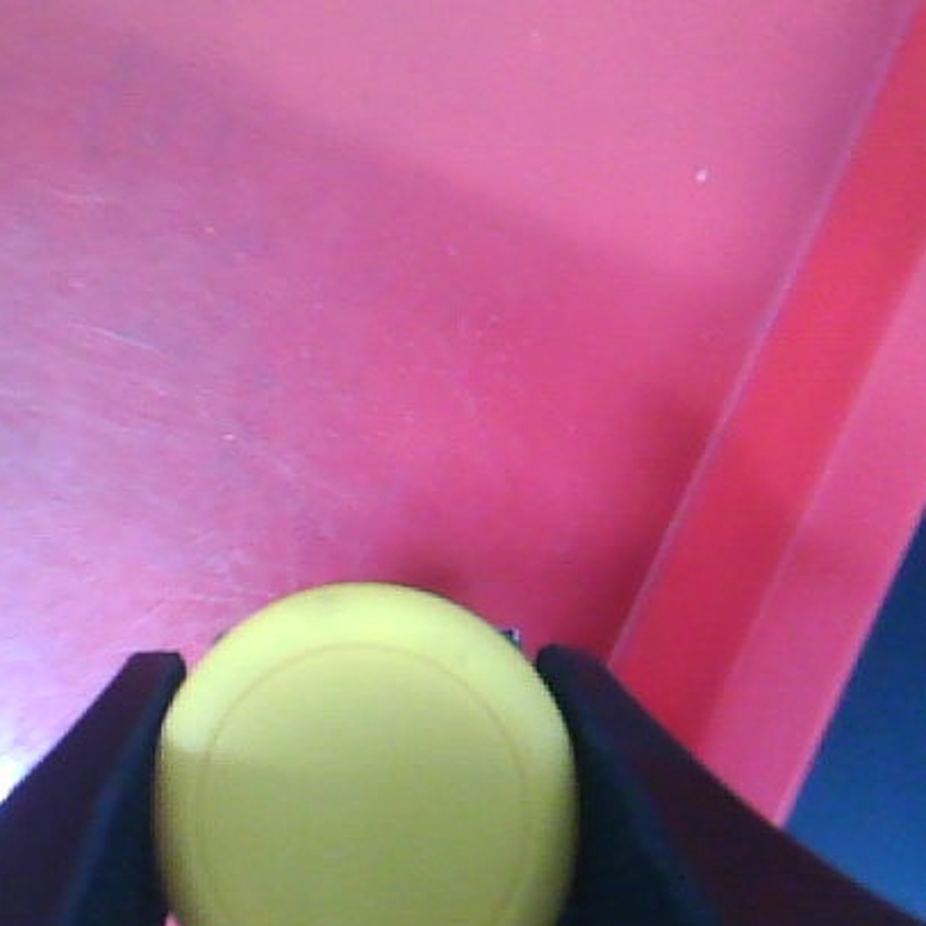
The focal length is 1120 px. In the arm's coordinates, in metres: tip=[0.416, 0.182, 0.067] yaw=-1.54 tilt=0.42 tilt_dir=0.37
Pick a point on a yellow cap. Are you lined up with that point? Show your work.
Yellow cap: at (367, 792)
Spot straight below the gripper: (356, 736)
Offset right in the image ≈ 0.003 m
Offset up in the image ≈ 0.000 m
Image right, in the arm's axes = (cos(yaw), sin(yaw)) = (cos(-1.54), sin(-1.54)) = (0.031, -1.000)
Image up, in the arm's axes = (-sin(yaw), cos(yaw)) = (1.000, 0.031)
Move = offset right × image right + offset up × image up = 0.003 × (0.031, -1.000) + 0.000 × (1.000, 0.031) = (0.000, -0.003) m
Goal = tip + move = (0.416, 0.182) + (0.000, -0.003) = (0.416, 0.179) m
Distance to move = √(0.000² + (-0.003)²) = 0.003 m
Lined up (within 0.02 m)? 0.003 < 0.02, so yes
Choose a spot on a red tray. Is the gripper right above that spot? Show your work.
Red tray: at (103, 299)
Spot straight below the gripper: (356, 736)
Offset right in the image ≈ -0.057 m
Offset up in the image ≈ 0.061 m
Image right, in the arm's axes = (cos(yaw), sin(yaw)) = (cos(-1.54), sin(-1.54)) = (0.031, -1.000)
Image up, in the arm's axes = (-sin(yaw), cos(yaw)) = (1.000, 0.031)
Move = offset right × image right + offset up × image up = -0.057 × (0.031, -1.000) + 0.061 × (1.000, 0.031) = (0.059, 0.059) m
Goal = tip + move = (0.416, 0.182) + (0.059, 0.059) = (0.475, 0.241) m
Distance to move = √(0.059² + 0.059²) = 0.083 m
Lined up (within 0.02 m)? 0.083 ≥ 0.02, so no
